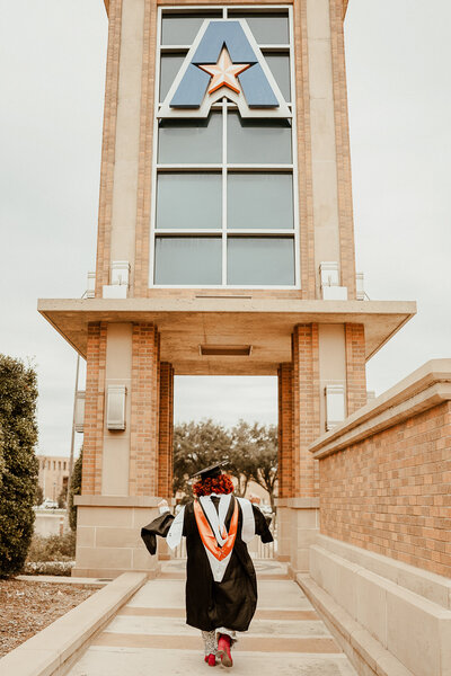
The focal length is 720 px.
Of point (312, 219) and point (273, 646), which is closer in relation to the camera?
point (273, 646)

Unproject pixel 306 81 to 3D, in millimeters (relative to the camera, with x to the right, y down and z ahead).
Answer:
(1579, -5023, 14102)

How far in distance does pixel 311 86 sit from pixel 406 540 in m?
11.0

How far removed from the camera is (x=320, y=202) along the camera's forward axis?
1358cm

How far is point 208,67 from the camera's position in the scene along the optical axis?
14.5 meters

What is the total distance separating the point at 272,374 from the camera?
17.8 m

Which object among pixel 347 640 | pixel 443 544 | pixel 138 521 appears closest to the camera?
pixel 443 544

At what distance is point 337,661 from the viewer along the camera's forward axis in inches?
249

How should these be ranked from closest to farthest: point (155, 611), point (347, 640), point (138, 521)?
point (347, 640)
point (155, 611)
point (138, 521)

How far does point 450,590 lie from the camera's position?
418 cm

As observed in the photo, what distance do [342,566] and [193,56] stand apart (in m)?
10.9

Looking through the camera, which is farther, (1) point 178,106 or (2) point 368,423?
(1) point 178,106

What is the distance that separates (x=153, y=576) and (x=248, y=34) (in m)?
10.6

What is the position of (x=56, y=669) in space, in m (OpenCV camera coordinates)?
(-1.28, 2.51, 5.45)

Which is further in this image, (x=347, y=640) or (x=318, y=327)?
(x=318, y=327)

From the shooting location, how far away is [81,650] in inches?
252

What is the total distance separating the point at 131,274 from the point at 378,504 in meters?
8.17

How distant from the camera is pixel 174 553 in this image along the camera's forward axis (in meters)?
17.3

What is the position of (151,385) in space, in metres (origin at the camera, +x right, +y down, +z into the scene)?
(-1.29, 0.84, 12.56)

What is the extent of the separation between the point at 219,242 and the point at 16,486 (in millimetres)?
5737

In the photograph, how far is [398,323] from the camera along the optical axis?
12.6 m

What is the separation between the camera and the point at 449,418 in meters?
4.34

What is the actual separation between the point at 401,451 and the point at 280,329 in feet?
25.6
